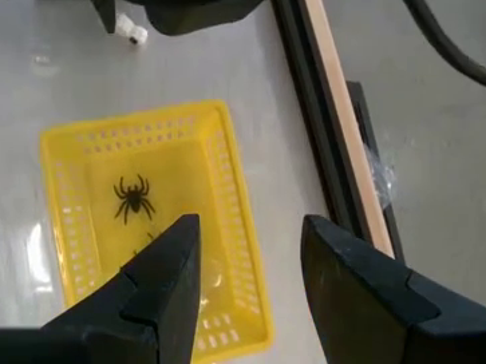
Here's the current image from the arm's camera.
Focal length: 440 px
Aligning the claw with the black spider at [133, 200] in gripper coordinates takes 71 millimetres left and 72 millimetres down.
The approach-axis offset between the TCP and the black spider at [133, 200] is 180 millimetres.
